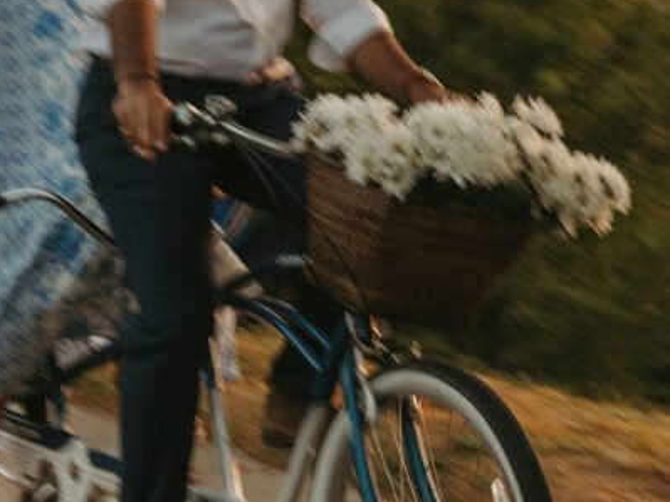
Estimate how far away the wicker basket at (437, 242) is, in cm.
434.4
